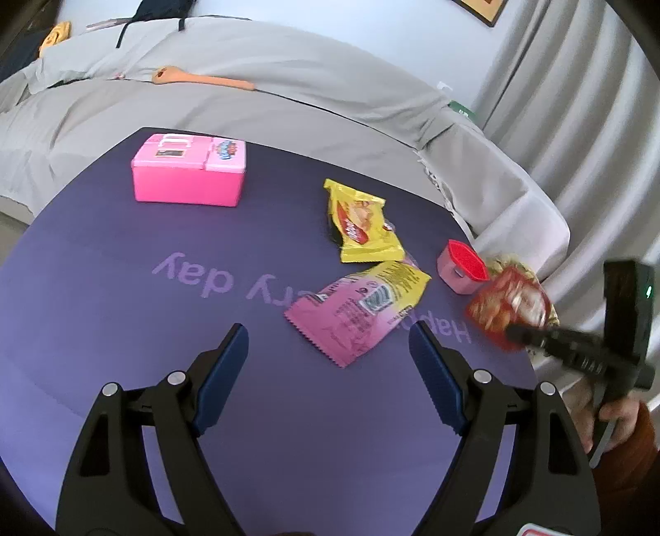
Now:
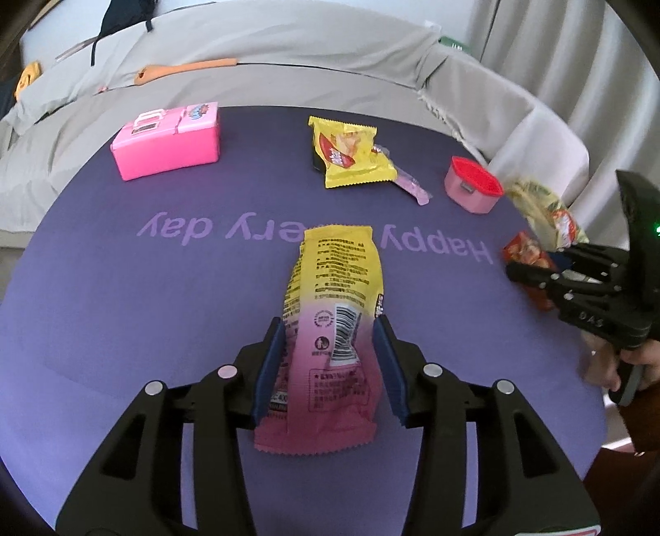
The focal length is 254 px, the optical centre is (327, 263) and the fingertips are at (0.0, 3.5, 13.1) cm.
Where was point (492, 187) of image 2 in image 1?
[479, 272]
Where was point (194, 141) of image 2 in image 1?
[219, 181]
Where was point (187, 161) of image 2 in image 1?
[207, 200]
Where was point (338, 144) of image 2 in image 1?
[351, 214]
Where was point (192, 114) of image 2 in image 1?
[220, 151]
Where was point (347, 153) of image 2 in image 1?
[361, 226]
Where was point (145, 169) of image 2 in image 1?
[162, 195]
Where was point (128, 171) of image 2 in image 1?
[144, 193]
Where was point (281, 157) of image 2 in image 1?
[298, 218]
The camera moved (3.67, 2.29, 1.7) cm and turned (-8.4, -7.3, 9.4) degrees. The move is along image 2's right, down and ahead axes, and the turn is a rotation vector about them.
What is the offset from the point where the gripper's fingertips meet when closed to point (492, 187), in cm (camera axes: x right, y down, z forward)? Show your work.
Same point in image 1: (479, 272)
Lens distortion: too large to triangulate
Depth ≈ 24.3 cm
Right of the camera ≈ 19.5 cm
Down from the camera ≈ -8.9 cm
From the fingertips = (right, down, depth) - fingertips = (19.5, -8.9, 24.3) - (0.0, 3.5, 13.1) = (19.5, -12.4, 11.2) cm
Between the fingers? no
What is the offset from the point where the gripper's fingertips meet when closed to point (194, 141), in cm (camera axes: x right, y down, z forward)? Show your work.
Same point in image 1: (219, 181)
Lens distortion: too large to triangulate
Depth ≈ 19.0 cm
Right of the camera ≈ -12.2 cm
Down from the camera ≈ -11.2 cm
From the fingertips = (right, down, depth) - fingertips = (-12.2, -11.2, 19.0) - (0.0, 3.5, 13.1) = (-12.2, -14.7, 5.9) cm
Between the fingers? no
